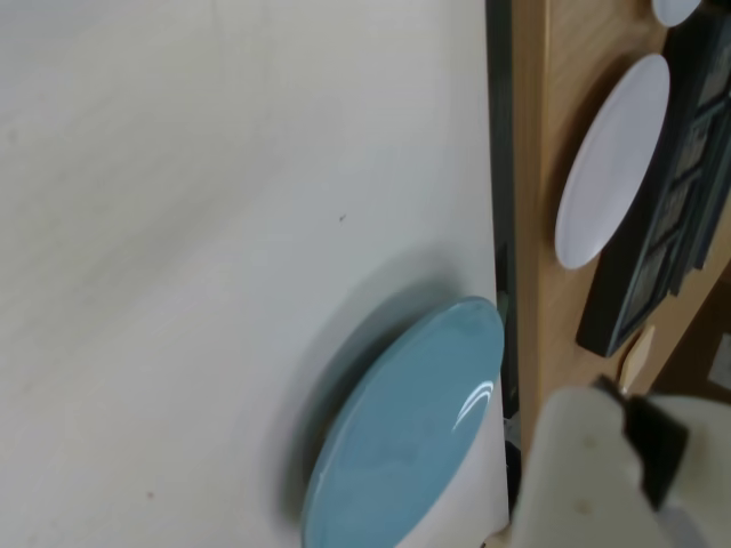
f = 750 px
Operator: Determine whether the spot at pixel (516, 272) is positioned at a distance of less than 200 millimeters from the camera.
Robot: nope
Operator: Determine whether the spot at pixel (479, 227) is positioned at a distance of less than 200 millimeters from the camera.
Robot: nope
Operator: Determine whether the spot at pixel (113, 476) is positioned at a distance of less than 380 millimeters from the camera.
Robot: yep
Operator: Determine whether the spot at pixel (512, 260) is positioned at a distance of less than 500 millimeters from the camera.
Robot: yep
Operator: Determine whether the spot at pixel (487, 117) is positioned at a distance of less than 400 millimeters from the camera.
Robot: yep
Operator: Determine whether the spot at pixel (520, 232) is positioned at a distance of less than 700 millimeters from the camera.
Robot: yep
